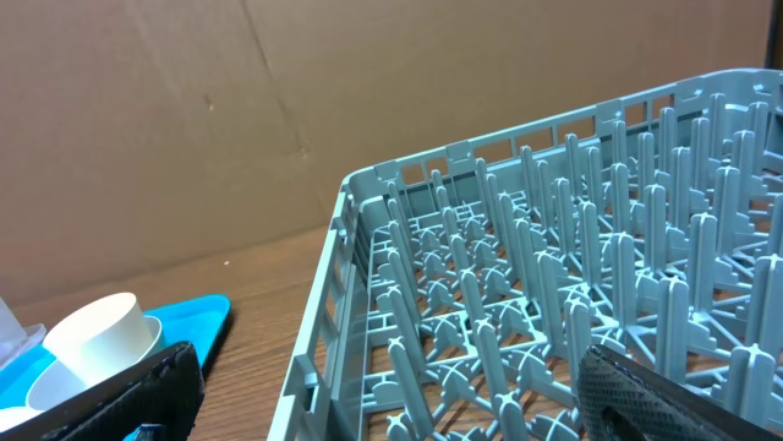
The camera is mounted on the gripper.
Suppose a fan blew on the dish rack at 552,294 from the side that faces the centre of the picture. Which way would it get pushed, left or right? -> Right
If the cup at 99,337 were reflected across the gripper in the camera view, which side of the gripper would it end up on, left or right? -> Right
